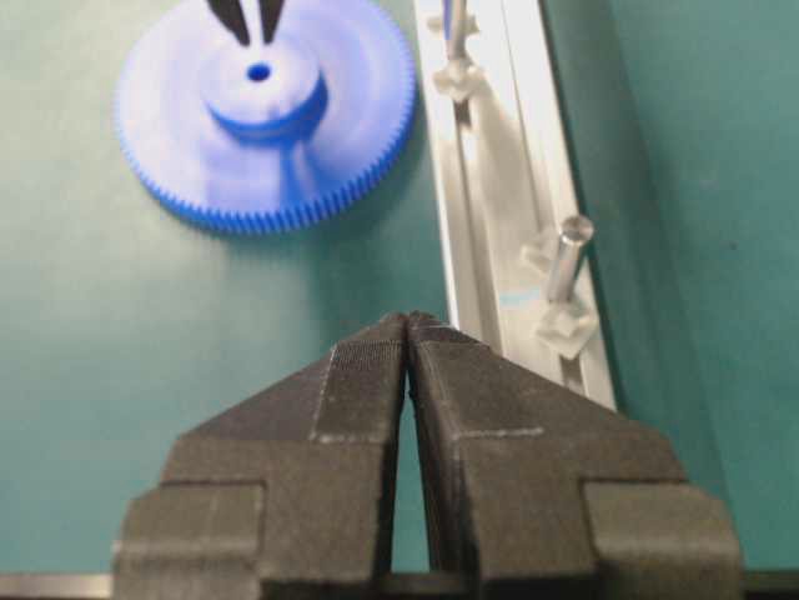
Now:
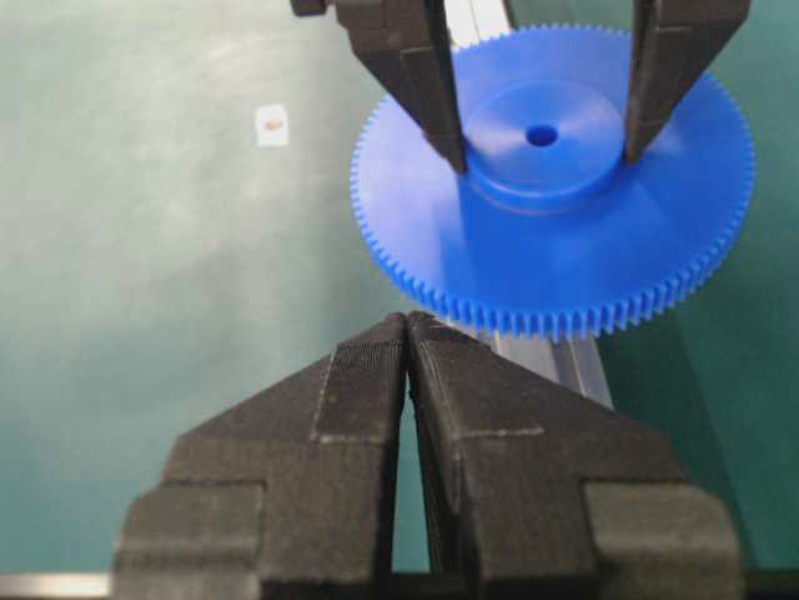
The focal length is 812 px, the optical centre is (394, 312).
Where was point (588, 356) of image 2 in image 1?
hidden
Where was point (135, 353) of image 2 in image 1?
[115, 369]
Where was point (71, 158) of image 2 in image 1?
[46, 130]
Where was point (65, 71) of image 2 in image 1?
[39, 23]
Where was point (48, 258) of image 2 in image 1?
[19, 249]
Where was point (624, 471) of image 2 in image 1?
on the gripper
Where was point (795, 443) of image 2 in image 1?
out of view
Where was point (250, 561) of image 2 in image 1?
on the gripper
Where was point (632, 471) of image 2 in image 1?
on the gripper
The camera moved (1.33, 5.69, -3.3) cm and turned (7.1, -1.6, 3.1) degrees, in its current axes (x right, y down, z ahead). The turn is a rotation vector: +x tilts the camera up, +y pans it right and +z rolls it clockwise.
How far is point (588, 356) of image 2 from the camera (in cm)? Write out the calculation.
In image 1: hidden, so can't triangulate
Depth ≈ 34.0 cm
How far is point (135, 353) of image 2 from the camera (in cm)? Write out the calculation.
In image 1: (115, 369)
Lens distortion: small
With the camera's turn undone = (115, 369) rotated by (-7.1, 1.6, -3.1) degrees = (142, 485)
Parallax in y = 485 - 353 = 132 px
Pixels from centre = 485 - 312 = 173 px
Depth = (focal length × move down - pixels from centre × move ahead) / parallax = (812 × 5.69 - 173 × (-3.3)) / 132 = (4620.28 - (-570.9)) / 132 = 5191.18 / 132 = 39.3 cm
